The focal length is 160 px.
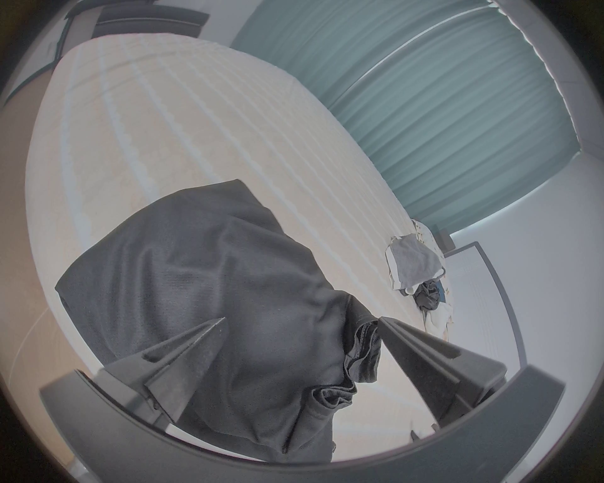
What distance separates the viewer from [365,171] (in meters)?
0.735

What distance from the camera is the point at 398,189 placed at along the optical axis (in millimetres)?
1405

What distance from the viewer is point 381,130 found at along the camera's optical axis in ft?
3.916

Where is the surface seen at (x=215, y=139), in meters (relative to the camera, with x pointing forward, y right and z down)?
(0.206, -0.130, -0.156)

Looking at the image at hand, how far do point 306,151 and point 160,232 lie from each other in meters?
0.377

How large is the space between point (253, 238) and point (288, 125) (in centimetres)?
38.7

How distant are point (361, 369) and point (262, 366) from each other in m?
0.150

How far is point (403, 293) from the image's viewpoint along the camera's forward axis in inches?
16.72

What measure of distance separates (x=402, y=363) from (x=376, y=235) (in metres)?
0.446

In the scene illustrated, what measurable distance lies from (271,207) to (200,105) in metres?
0.241

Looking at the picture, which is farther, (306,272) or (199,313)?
(306,272)

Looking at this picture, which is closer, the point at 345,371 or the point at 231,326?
the point at 231,326

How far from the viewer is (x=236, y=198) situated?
17.2cm

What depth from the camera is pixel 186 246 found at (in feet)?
0.379

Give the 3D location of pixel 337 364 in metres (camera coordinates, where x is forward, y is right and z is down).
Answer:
(0.159, 0.042, 0.142)

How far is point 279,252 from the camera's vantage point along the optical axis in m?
0.167

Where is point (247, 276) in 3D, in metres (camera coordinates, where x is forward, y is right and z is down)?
(0.138, -0.047, 0.030)

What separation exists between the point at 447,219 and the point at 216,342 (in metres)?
1.984

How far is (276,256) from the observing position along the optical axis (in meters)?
0.164

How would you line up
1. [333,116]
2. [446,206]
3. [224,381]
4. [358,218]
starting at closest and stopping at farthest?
[224,381]
[358,218]
[333,116]
[446,206]

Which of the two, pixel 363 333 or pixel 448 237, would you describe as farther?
pixel 448 237

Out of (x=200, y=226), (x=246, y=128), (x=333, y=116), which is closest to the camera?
(x=200, y=226)

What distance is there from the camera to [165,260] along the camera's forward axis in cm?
10.1
